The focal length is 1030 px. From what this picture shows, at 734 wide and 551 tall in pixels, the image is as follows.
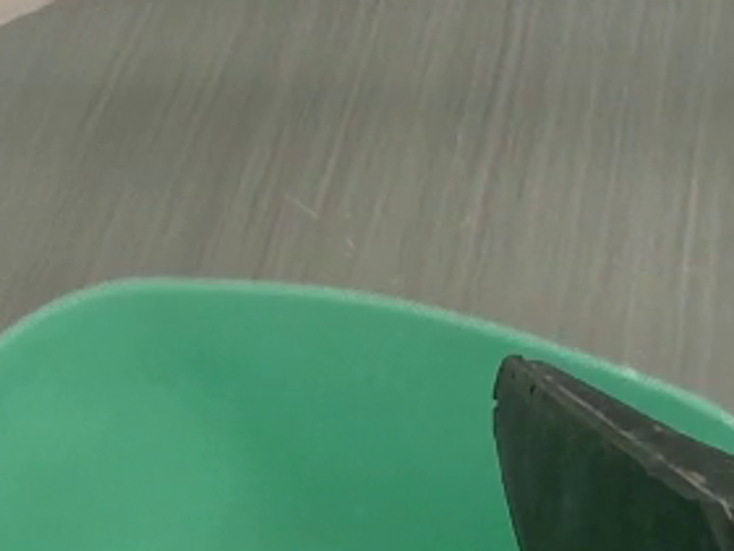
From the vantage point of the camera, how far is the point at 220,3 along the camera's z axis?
0.70 m

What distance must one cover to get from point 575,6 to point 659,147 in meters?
0.12

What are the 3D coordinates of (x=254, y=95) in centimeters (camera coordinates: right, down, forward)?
(-7.2, -11.4, 64.5)

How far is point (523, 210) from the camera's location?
55.4cm

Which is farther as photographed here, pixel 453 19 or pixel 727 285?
pixel 453 19

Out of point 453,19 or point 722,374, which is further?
point 453,19

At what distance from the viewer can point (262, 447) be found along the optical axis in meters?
0.32

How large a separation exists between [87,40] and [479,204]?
1.081 feet

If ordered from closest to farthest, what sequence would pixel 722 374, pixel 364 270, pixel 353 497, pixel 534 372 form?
1. pixel 534 372
2. pixel 353 497
3. pixel 722 374
4. pixel 364 270

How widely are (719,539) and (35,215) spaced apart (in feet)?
1.95

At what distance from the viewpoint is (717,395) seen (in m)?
0.48

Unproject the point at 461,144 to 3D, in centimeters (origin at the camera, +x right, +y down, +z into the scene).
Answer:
(5.1, -7.3, 58.7)

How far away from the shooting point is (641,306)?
508 millimetres

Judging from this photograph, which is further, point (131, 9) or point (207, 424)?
point (131, 9)

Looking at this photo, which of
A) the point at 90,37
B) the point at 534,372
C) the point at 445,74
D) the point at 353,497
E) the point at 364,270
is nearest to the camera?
the point at 534,372

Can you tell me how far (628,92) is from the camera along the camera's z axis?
582 millimetres

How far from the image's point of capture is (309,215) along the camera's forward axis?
1.912 feet

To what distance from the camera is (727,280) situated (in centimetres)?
50.6

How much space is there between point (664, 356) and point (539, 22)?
0.23 m

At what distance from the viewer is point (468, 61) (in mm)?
621

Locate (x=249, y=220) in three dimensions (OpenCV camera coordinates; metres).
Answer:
(-0.069, -0.032, 0.589)

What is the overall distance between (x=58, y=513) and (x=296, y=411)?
76 mm
